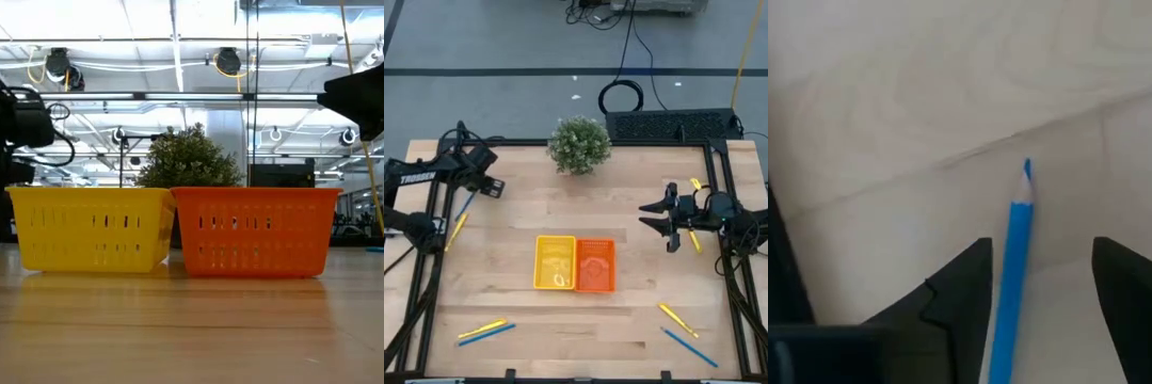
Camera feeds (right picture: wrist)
What is the true 3D distance from the surface at (x=792, y=139) to the blue pencil located at (x=1017, y=279)? Report lengths in cm. Answer in JSON.
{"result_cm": 10.3}
Straight-line distance, the surface at (x=950, y=108) to the surface at (x=1010, y=127)? Report lengths in cm. Answer in JSON.
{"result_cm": 2.3}
How do the blue pencil located at (x=1017, y=279) and the surface at (x=792, y=139) compare, which is closer to the camera? Answer in JSON.
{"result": "blue pencil located at (x=1017, y=279)"}
So how far is the surface at (x=942, y=201) from the surface at (x=1026, y=171)? Report lengths in cm. Answer in JSON.
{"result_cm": 3.3}
Estimate the real-world distance between the surface at (x=823, y=15) and the surface at (x=1079, y=148). Report lengths in cm. Answer in JSON.
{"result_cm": 11.1}
